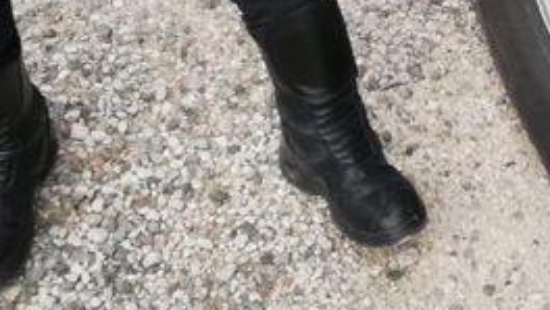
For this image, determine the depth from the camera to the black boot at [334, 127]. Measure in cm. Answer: roughly 214.4cm
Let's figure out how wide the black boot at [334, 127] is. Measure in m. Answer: roughly 0.104m
